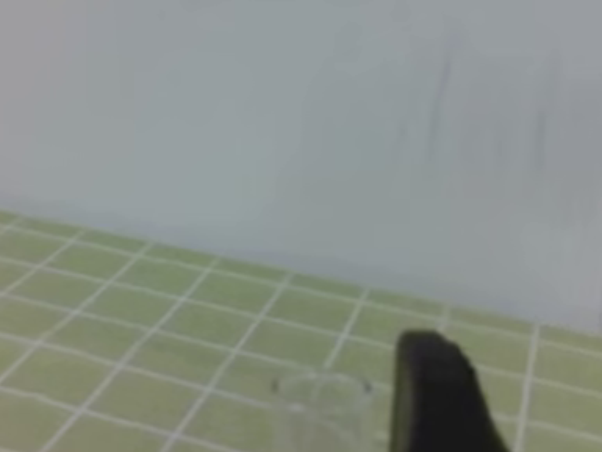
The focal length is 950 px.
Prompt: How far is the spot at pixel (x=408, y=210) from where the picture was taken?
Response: Roughly 0.569 m

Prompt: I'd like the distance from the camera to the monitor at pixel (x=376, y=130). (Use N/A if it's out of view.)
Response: N/A

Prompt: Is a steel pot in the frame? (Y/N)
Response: N

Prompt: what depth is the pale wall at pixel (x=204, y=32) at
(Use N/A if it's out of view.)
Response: Roughly 0.562 m

